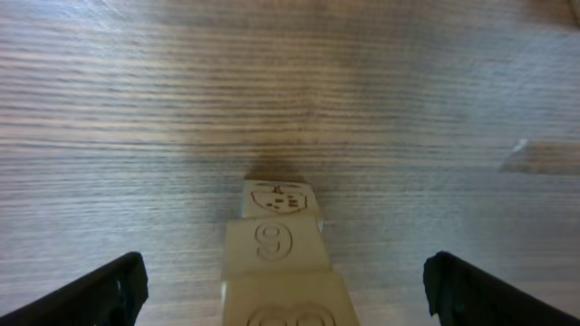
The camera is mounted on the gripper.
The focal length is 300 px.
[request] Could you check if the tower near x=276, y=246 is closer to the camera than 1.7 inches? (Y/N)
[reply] N
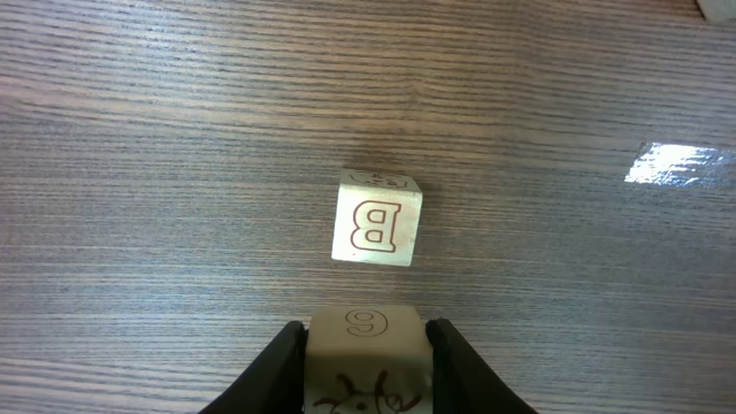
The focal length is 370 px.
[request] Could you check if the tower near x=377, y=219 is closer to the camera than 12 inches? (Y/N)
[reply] Y
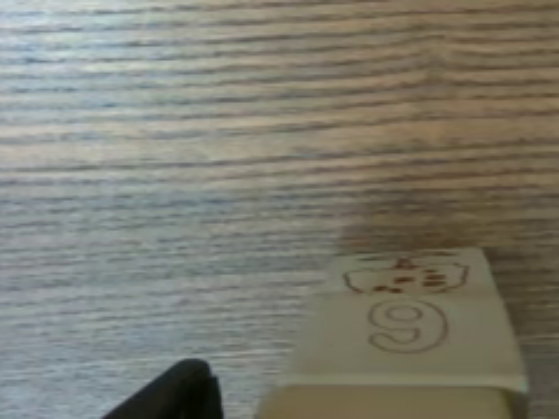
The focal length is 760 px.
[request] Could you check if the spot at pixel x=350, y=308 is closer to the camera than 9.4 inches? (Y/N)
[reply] Y
